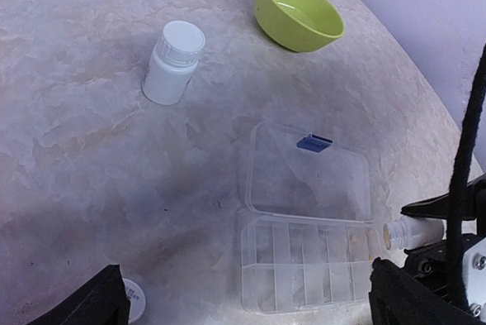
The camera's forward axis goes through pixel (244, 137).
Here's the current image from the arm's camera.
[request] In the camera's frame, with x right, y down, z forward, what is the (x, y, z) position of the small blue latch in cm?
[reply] [6.1, 0.4, 24.6]
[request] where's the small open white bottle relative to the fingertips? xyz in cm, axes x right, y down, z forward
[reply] [12.8, 2.2, 9.8]
